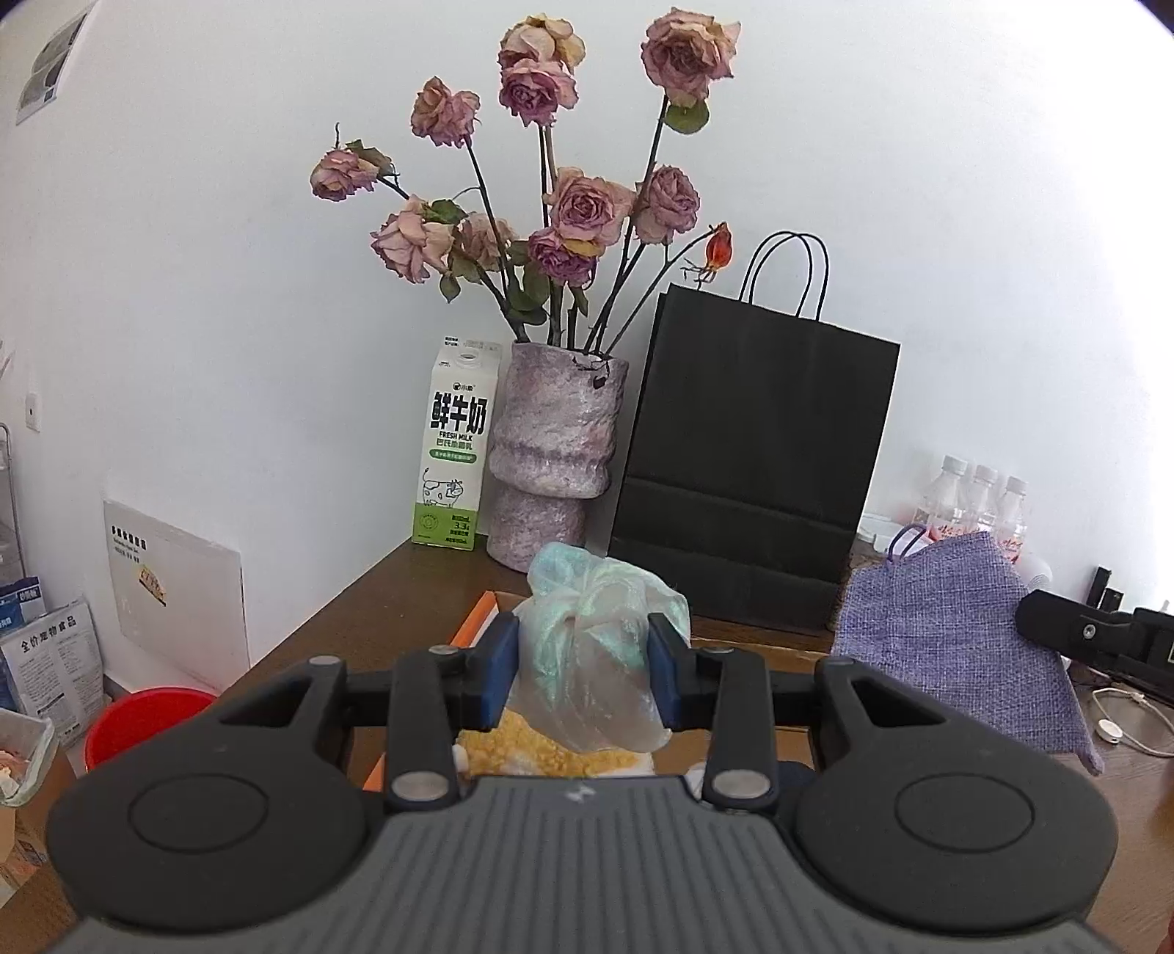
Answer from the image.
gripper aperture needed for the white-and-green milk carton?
Just about 0.072 meters.
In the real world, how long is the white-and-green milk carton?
Somewhere around 0.235 meters.
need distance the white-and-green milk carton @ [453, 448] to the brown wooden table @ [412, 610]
I'd say 0.194 meters.
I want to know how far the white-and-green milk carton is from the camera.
Around 0.587 meters.
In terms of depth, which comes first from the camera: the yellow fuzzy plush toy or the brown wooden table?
Pretty sure it's the yellow fuzzy plush toy.
